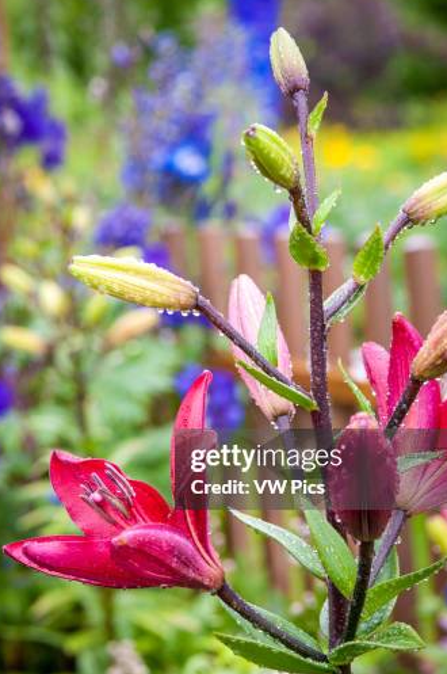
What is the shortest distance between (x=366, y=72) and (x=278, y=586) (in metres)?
8.83

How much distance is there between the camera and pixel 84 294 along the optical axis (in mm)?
1720

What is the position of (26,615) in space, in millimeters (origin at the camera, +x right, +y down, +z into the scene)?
(-348, 491, 1747)

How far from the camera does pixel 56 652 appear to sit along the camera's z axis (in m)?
1.82

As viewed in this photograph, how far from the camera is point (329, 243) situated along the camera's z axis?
70.2 inches

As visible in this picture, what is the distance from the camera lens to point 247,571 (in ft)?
6.45

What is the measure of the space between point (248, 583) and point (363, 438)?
154 centimetres

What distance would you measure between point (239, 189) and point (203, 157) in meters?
1.79

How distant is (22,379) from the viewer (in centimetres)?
186

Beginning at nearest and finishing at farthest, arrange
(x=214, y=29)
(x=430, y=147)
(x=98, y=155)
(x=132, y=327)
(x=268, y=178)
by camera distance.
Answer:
1. (x=268, y=178)
2. (x=132, y=327)
3. (x=98, y=155)
4. (x=214, y=29)
5. (x=430, y=147)

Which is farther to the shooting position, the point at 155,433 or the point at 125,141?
the point at 125,141

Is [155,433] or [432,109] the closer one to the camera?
[155,433]

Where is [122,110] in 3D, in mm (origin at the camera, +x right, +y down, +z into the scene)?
(-378, -848, 3687)

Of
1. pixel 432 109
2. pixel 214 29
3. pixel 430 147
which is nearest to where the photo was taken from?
pixel 214 29

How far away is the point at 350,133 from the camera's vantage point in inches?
365

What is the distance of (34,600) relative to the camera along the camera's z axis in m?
1.80

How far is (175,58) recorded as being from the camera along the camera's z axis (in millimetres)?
2529

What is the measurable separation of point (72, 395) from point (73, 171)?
4.73 m

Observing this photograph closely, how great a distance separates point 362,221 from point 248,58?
770mm

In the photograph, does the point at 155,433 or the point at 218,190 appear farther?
the point at 218,190

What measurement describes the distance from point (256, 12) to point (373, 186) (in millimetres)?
2151

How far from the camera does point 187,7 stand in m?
11.6

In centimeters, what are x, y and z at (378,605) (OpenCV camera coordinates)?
(7, 12, 43)
